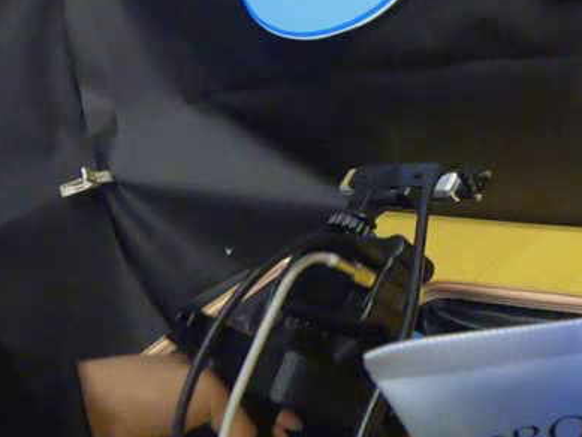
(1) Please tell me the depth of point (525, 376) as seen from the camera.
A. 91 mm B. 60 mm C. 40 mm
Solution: B. 60 mm
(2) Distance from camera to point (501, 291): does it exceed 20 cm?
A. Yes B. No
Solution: A. Yes
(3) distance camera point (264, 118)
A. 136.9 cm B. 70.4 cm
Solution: B. 70.4 cm
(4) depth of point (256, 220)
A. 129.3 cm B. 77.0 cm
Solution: B. 77.0 cm
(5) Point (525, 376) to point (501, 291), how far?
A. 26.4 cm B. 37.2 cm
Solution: B. 37.2 cm
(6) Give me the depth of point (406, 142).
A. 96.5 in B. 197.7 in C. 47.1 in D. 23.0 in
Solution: D. 23.0 in
